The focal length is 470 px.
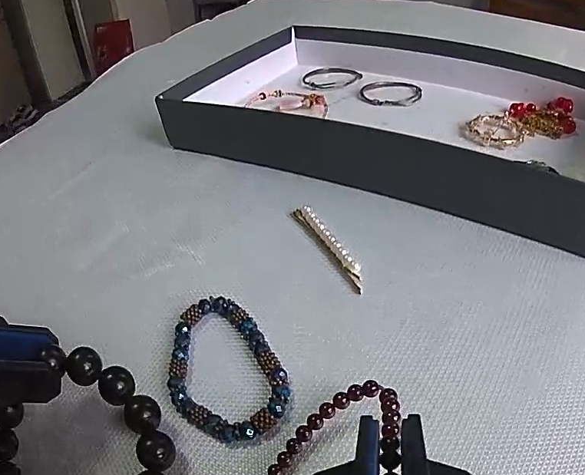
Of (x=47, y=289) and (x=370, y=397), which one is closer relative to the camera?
(x=370, y=397)

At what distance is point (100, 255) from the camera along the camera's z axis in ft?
0.856

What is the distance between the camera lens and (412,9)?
0.594 m

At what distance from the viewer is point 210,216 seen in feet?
0.883

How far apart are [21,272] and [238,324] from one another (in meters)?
0.166

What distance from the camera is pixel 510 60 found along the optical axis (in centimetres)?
32.0

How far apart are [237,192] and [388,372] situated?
15.3 cm

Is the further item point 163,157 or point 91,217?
point 163,157

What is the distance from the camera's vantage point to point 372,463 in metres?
0.090

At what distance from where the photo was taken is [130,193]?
1.008 feet

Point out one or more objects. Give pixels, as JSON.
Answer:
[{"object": "dark red bead bracelet", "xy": [315, 421]}]

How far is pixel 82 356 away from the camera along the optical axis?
0.535 feet

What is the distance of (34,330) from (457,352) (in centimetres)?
16.9

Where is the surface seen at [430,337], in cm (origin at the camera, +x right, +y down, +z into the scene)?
(5.5, 4.0, 18.2)

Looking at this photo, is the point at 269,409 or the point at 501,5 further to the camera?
the point at 501,5

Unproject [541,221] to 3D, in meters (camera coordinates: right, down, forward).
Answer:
(0.119, -0.011, 0.206)

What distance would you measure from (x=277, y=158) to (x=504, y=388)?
19.0cm

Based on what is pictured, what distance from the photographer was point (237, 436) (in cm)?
15.7
